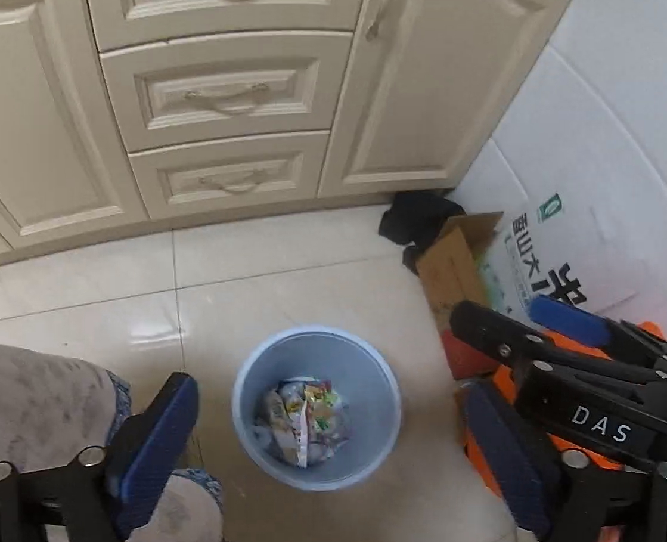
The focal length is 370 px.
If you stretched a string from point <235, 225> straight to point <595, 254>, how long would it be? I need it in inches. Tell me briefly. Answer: Looks like 33 inches.
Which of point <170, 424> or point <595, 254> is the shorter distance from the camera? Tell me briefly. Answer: Closer: point <170, 424>
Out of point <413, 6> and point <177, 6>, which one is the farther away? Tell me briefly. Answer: Point <413, 6> is more distant.
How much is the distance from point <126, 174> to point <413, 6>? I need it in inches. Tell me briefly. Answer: The distance is about 24 inches.
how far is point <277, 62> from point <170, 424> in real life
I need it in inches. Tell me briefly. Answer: Estimated: 23 inches.
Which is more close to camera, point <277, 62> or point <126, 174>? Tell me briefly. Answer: Point <277, 62> is the nearer one.
